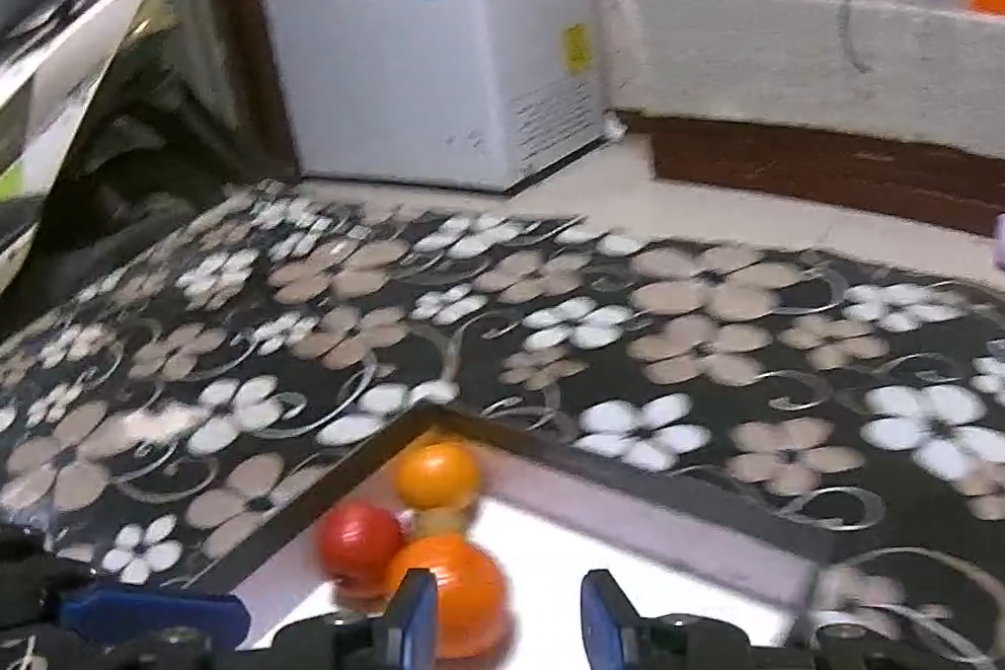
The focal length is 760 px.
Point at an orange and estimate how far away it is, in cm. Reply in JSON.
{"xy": [474, 619], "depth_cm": 23.2}
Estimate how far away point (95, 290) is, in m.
0.599
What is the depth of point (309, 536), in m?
0.279
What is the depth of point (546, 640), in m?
0.250
